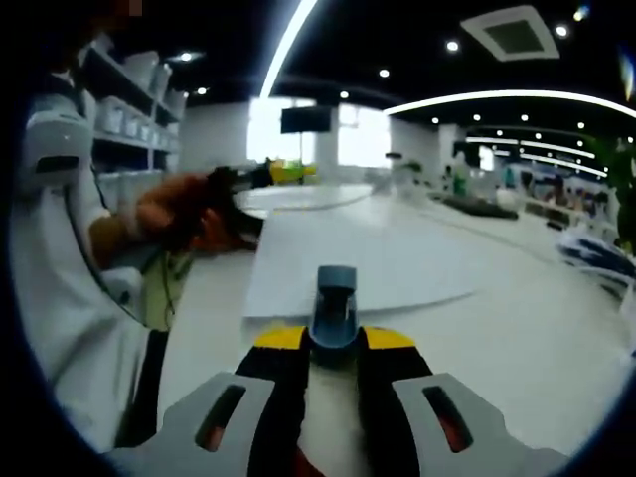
Point column 494, row 121 — depth? (Unit: metres) -> 3.77
For this image, is the camera closer to point column 364, row 133 or not, when compared with point column 219, row 117? -> No
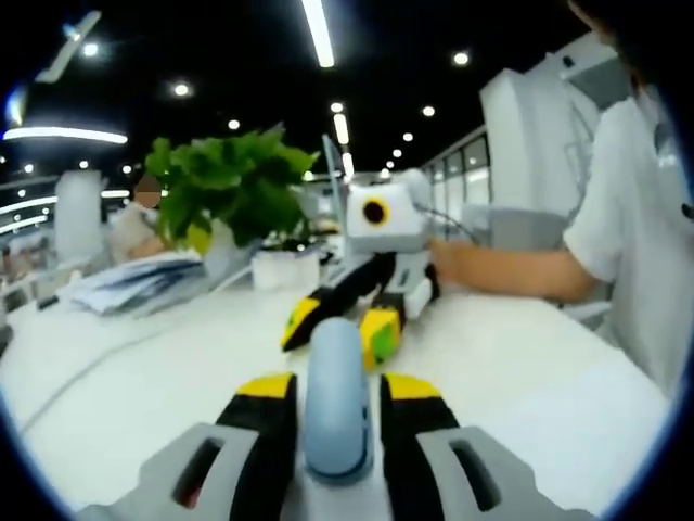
Point column 501, row 117 — depth? (Unit: metres) -> 1.78
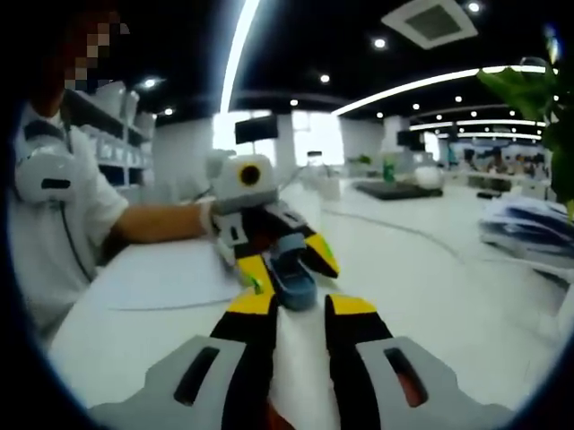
Point column 149, row 164 — depth? (Unit: metres) -> 2.67
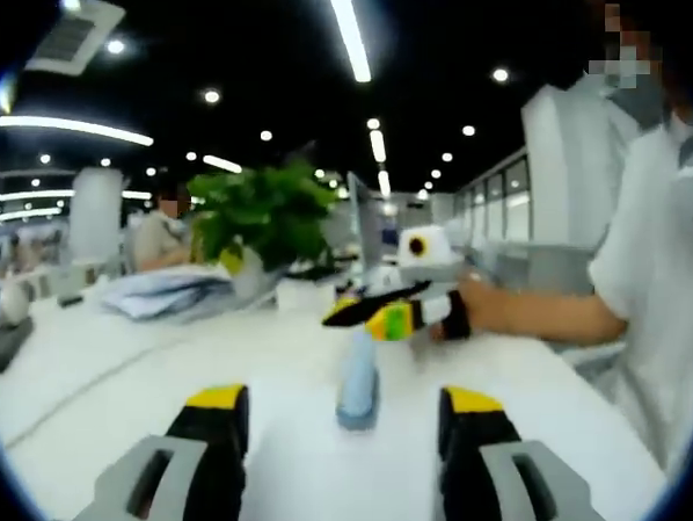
Point column 445, row 199 — depth? (Unit: metres) -> 6.16
